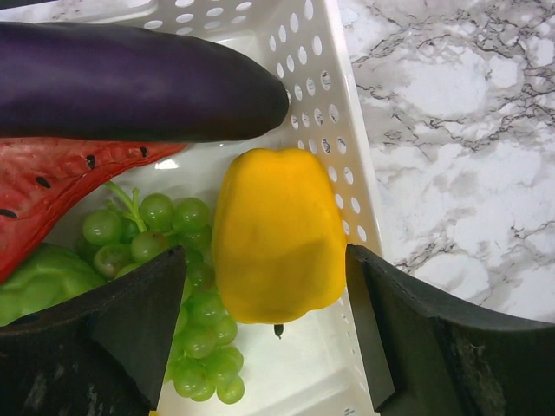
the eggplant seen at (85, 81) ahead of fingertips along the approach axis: 3 cm.
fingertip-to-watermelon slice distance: 10 cm.
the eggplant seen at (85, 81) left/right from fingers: Left: 6 cm.
